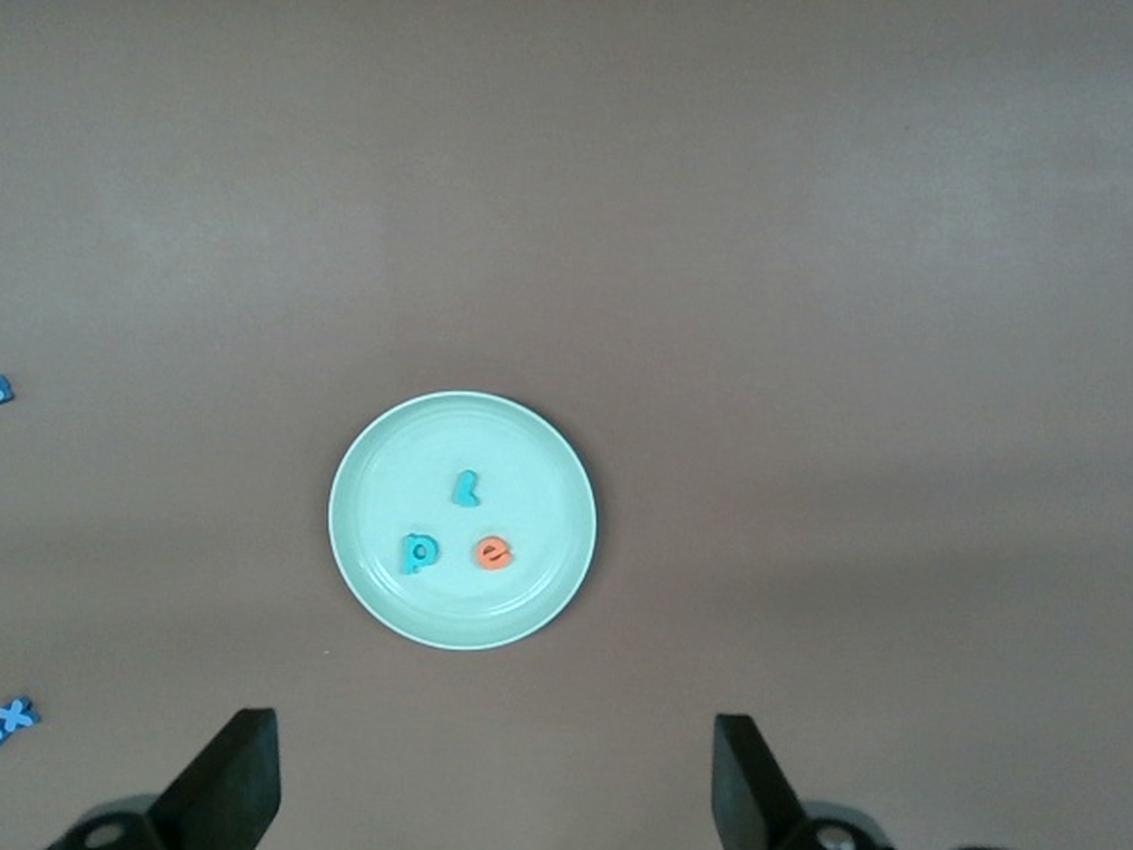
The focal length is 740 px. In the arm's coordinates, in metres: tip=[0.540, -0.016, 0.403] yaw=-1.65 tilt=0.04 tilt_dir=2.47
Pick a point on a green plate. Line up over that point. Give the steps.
Green plate: pixel (528, 468)
Where the gripper would land: (544, 460)
Offset right in the picture ≈ -0.012 m
Offset up in the picture ≈ -0.007 m
Picture right, in the arm's axes = (cos(yaw), sin(yaw)) = (cos(-1.65), sin(-1.65)) = (-0.079, -0.997)
Picture up, in the arm's axes = (-sin(yaw), cos(yaw)) = (0.997, -0.079)
Move = offset right × picture right + offset up × picture up = -0.012 × (-0.079, -0.997) + (-0.007) × (0.997, -0.079) = (-0.006, 0.013) m
New position = tip + move = (0.540, -0.016) + (-0.006, 0.013) = (0.534, -0.003) m
Length of the move = √((-0.006)² + 0.013²) = 0.014 m
Lined up before the move (within 0.02 m)? 0.014 < 0.02, so yes
